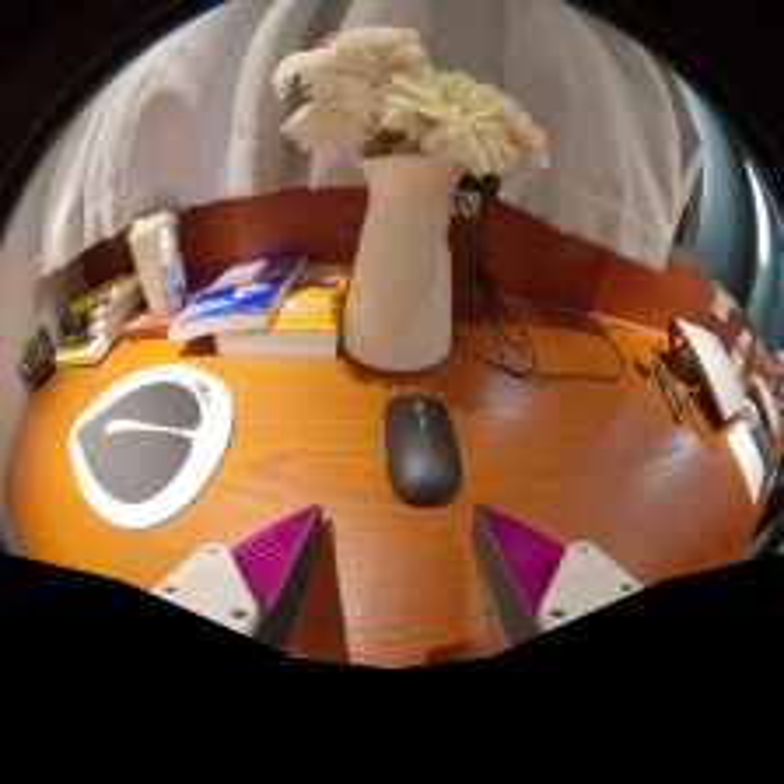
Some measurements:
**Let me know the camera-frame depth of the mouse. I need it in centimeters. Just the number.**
22.6

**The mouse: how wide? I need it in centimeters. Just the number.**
5.3

